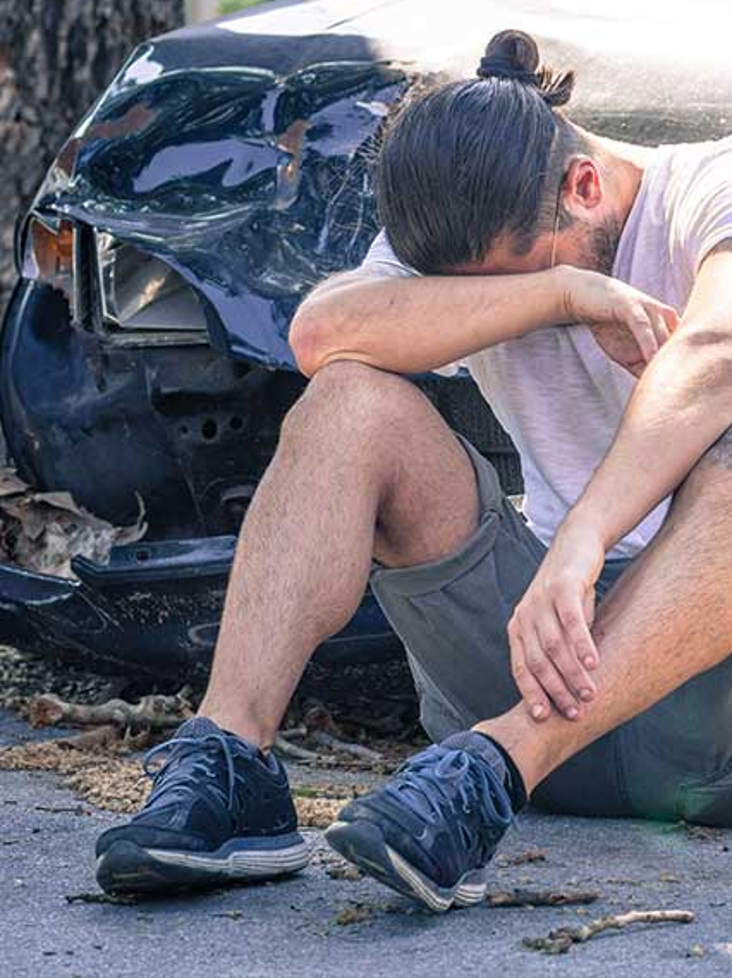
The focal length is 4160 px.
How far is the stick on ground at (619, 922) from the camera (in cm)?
452.0
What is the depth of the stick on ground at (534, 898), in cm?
474.8
